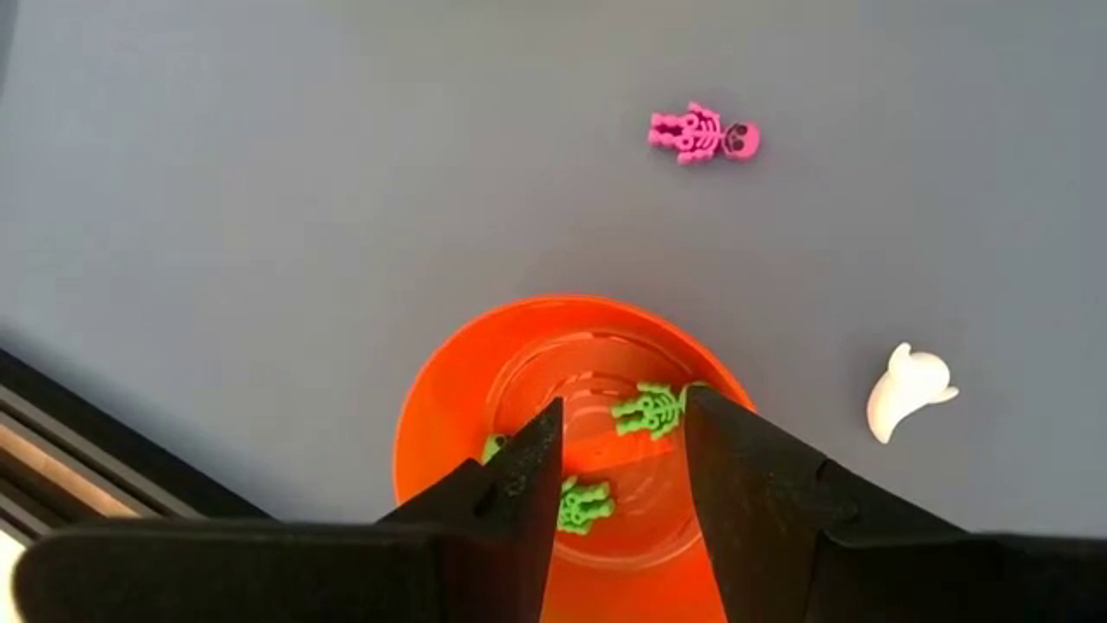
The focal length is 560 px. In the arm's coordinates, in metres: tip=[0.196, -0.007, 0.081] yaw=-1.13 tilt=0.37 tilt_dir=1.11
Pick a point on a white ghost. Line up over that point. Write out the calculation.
White ghost: at (912, 386)
Where the gripper would land: (646, 358)
Gap right in the image ≈ 0.081 m
Gap up in the image ≈ -0.006 m
Image right, in the arm's axes = (cos(yaw), sin(yaw)) = (cos(-1.13), sin(-1.13)) = (0.427, -0.904)
Image up, in the arm's axes = (-sin(yaw), cos(yaw)) = (0.904, 0.427)
Move = gap right · image right + gap up · image up = 0.081 · (0.427, -0.904) + (-0.006) · (0.904, 0.427) = (0.029, -0.076) m
Target = tip + move = (0.196, -0.007) + (0.029, -0.076) = (0.225, -0.083) m
Length of the move = √(0.029² + (-0.076)²) = 0.081 m
Lined up before the move (within 0.02 m)? 0.081 ≥ 0.02, so no
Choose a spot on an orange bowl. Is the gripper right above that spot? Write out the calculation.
Orange bowl: at (571, 346)
Where the gripper would land: (646, 358)
Gap right in the image ≈ -0.026 m
Gap up in the image ≈ 0.003 m
Image right, in the arm's axes = (cos(yaw), sin(yaw)) = (cos(-1.13), sin(-1.13)) = (0.427, -0.904)
Image up, in the arm's axes = (-sin(yaw), cos(yaw)) = (0.904, 0.427)
Move = gap right · image right + gap up · image up = -0.026 · (0.427, -0.904) + 0.003 · (0.904, 0.427) = (-0.008, 0.025) m
Target = tip + move = (0.196, -0.007) + (-0.008, 0.025) = (0.188, 0.018) m
Length of the move = √((-0.008)² + 0.025²) = 0.026 m
Lined up (within 0.02 m)? 0.026 ≥ 0.02, so no
